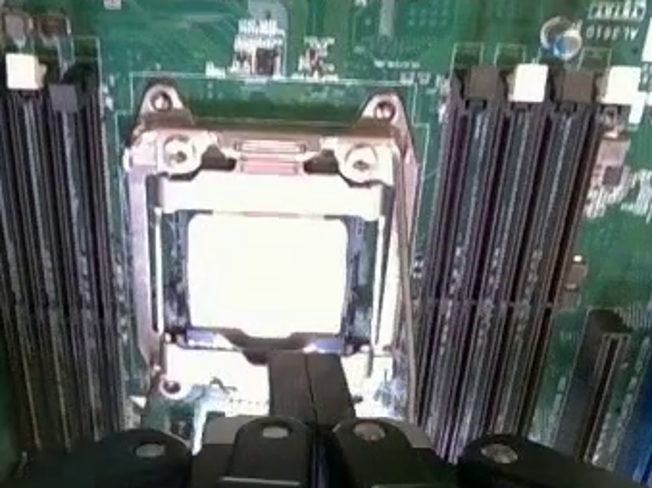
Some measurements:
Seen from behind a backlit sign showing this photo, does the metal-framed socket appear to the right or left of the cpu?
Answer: Right
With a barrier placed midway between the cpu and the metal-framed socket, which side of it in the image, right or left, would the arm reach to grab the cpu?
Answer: Right
